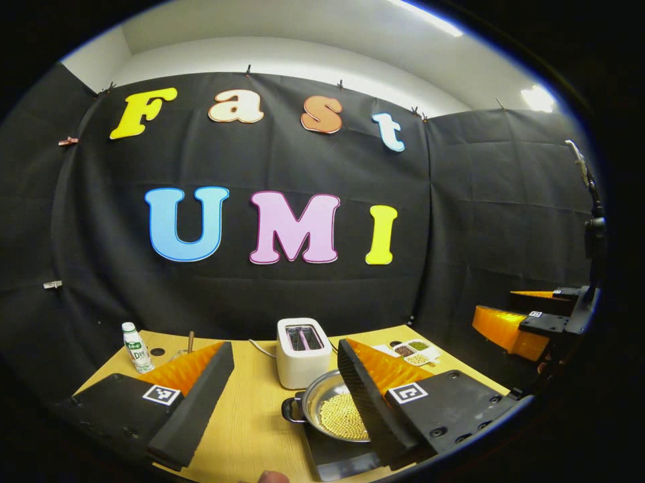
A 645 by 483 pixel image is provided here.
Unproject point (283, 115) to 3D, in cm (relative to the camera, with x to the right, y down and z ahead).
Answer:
(-14.2, -60.9, 76.7)

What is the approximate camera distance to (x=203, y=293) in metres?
0.737

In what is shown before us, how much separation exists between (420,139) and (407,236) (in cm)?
63.5

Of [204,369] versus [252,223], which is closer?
[204,369]

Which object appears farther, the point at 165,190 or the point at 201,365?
the point at 165,190

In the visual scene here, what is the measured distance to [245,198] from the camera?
759 mm

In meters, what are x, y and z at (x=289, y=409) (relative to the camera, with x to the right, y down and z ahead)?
(-0.052, 0.422, 0.336)

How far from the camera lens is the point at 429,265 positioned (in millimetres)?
1063

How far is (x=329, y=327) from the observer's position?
3.050 feet

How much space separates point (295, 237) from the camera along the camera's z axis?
2.751 feet

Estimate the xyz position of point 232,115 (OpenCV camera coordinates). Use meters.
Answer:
(-0.342, -0.599, 0.698)

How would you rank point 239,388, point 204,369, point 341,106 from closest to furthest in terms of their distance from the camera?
point 204,369
point 239,388
point 341,106

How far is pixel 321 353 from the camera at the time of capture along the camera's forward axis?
1.445 ft

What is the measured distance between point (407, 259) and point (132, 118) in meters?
1.545

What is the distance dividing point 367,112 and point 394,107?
8.60 inches

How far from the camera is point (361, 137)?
0.889 metres

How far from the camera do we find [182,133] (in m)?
0.636

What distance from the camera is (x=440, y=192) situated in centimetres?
103.0

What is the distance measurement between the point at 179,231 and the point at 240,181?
1.052 feet

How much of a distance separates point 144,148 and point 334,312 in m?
1.166

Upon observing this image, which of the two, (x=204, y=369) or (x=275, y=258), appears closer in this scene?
(x=204, y=369)

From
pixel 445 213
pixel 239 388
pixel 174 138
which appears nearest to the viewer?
pixel 239 388

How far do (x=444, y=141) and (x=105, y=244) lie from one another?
5.755ft
